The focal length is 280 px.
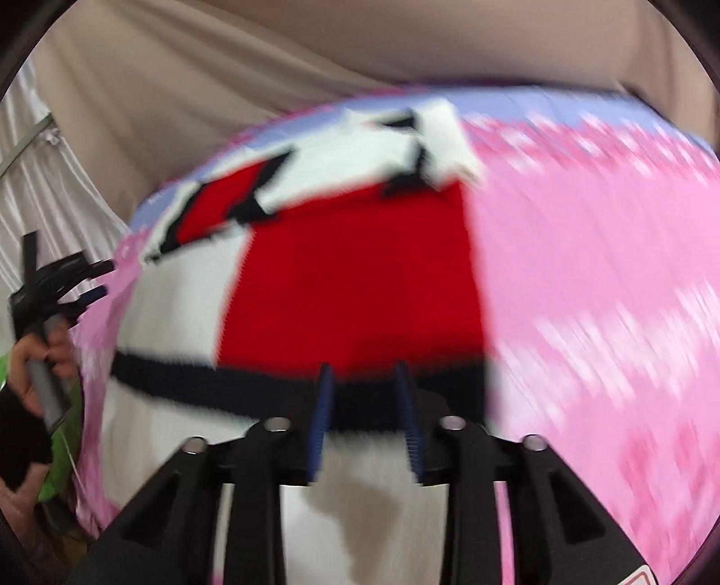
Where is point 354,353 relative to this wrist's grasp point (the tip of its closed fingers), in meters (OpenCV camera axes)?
(-0.003, -0.003, 0.042)

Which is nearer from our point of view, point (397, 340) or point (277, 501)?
point (277, 501)

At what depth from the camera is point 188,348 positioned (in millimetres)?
218

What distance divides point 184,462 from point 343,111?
531 mm

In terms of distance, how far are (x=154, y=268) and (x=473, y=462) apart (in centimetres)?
41.1

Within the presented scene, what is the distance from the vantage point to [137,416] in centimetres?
20.0

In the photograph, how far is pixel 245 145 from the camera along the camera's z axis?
48.9 cm

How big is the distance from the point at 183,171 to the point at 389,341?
29.04 inches

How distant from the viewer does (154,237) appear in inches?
14.33

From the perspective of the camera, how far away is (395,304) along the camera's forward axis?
179 mm

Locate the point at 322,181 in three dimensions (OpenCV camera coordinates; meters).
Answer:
(-0.037, -0.124, 0.273)

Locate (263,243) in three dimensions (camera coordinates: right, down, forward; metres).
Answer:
(-0.089, -0.053, 0.250)

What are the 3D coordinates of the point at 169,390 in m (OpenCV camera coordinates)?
(-0.171, 0.082, 0.202)

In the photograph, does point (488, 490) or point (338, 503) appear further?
point (338, 503)

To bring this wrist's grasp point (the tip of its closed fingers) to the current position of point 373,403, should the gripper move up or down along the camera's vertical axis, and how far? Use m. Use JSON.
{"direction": "down", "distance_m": 0.023}

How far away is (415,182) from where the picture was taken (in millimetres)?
230

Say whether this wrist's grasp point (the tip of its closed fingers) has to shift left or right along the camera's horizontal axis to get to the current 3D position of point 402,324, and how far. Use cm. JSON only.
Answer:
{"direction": "right", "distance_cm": 2.6}

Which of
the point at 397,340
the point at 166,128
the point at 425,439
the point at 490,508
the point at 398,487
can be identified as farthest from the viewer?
the point at 166,128

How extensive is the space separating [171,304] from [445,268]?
27.3 centimetres

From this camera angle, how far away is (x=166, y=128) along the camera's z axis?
455 mm

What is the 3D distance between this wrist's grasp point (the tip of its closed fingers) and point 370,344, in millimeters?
43

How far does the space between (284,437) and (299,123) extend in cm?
54.2

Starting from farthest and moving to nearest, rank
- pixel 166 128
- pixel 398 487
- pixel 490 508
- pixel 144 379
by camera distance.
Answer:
pixel 166 128, pixel 144 379, pixel 398 487, pixel 490 508

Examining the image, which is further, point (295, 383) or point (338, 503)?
point (295, 383)

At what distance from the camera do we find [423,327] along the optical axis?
16.6cm

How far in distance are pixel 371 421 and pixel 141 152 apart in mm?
801

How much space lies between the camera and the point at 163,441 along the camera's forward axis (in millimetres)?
176
